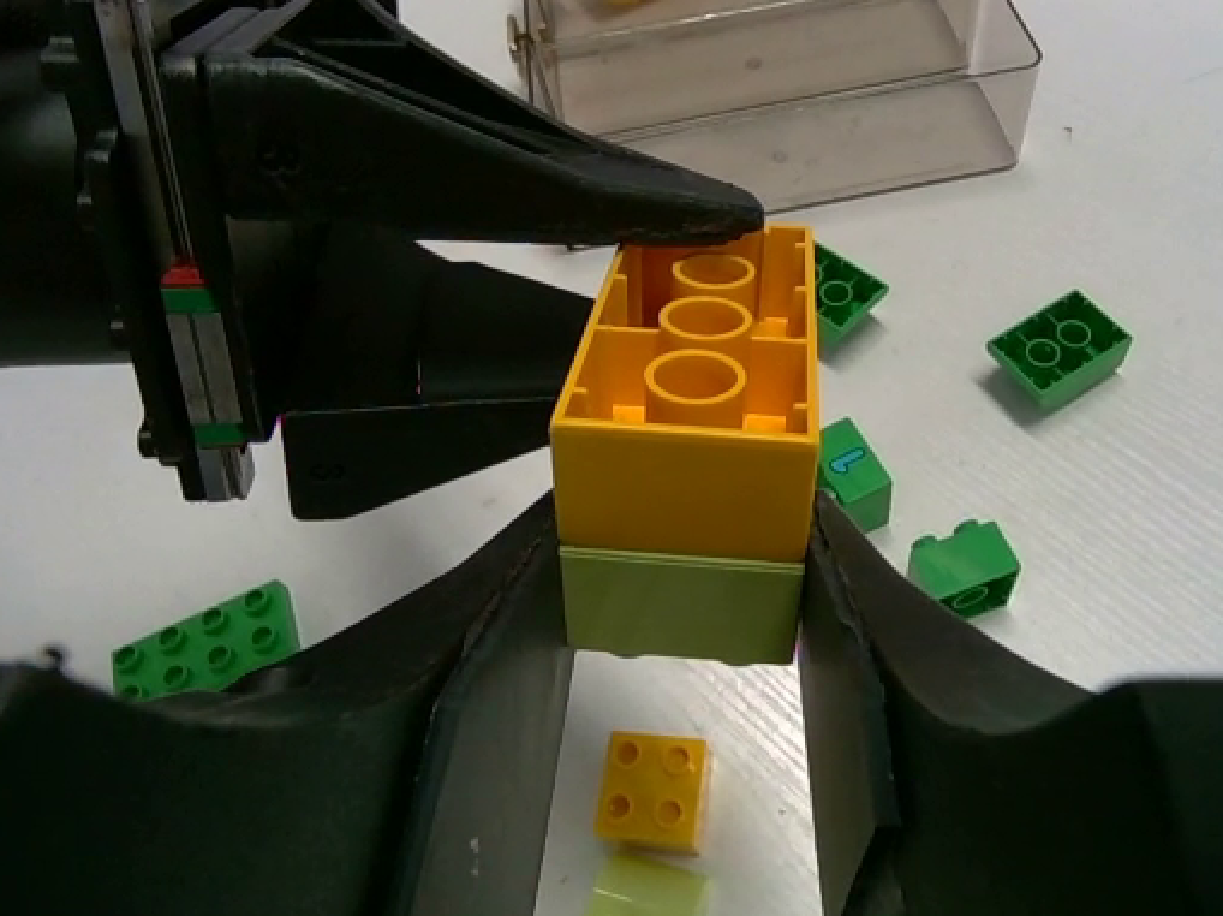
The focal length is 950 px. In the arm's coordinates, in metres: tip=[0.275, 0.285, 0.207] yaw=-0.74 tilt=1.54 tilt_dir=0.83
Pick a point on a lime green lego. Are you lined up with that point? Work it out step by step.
Lime green lego: at (628, 604)
Spot straight below the gripper: (689, 513)
Offset right in the image ≈ -0.007 m
Offset up in the image ≈ -0.020 m
Image right, in the arm's axes = (cos(yaw), sin(yaw)) = (cos(-0.74), sin(-0.74)) = (0.738, -0.674)
Image up, in the arm's axes = (-sin(yaw), cos(yaw)) = (0.674, 0.738)
Move = offset right * image right + offset up * image up = -0.007 * (0.738, -0.674) + (-0.020) * (0.674, 0.738) = (-0.019, -0.010) m
New position = tip + move = (0.275, 0.285) + (-0.019, -0.010) = (0.256, 0.275) m
Distance to move = sqrt((-0.019)^2 + (-0.010)^2) = 0.021 m
Lined up (within 0.02 m)? 0.021 >= 0.02, so no
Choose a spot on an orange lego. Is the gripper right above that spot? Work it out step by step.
Orange lego: at (688, 407)
Spot straight below the gripper: (689, 513)
Offset right in the image ≈ 0.005 m
Offset up in the image ≈ -0.006 m, ignoring height (the point only appears above the landing spot because of the viewpoint)
Image right, in the arm's axes = (cos(yaw), sin(yaw)) = (cos(-0.74), sin(-0.74)) = (0.738, -0.674)
Image up, in the arm's axes = (-sin(yaw), cos(yaw)) = (0.674, 0.738)
Move = offset right * image right + offset up * image up = 0.005 * (0.738, -0.674) + (-0.006) * (0.674, 0.738) = (0.000, -0.008) m
New position = tip + move = (0.275, 0.285) + (0.000, -0.008) = (0.275, 0.277) m
Distance to move = sqrt(0.000^2 + (-0.008)^2) = 0.008 m
Lined up (within 0.02 m)? 0.008 < 0.02, so yes
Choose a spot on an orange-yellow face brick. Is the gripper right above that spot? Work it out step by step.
Orange-yellow face brick: at (657, 772)
Spot straight below the gripper: (689, 513)
Offset right in the image ≈ -0.031 m
Offset up in the image ≈ 0.011 m, ignoring height (the point only appears below the landing spot because of the viewpoint)
Image right, in the arm's axes = (cos(yaw), sin(yaw)) = (cos(-0.74), sin(-0.74)) = (0.738, -0.674)
Image up, in the arm's axes = (-sin(yaw), cos(yaw)) = (0.674, 0.738)
Move = offset right * image right + offset up * image up = -0.031 * (0.738, -0.674) + 0.011 * (0.674, 0.738) = (-0.015, 0.029) m
New position = tip + move = (0.275, 0.285) + (-0.015, 0.029) = (0.260, 0.314) m
Distance to move = sqrt((-0.015)^2 + 0.029^2) = 0.033 m
Lined up (within 0.02 m)? 0.033 >= 0.02, so no
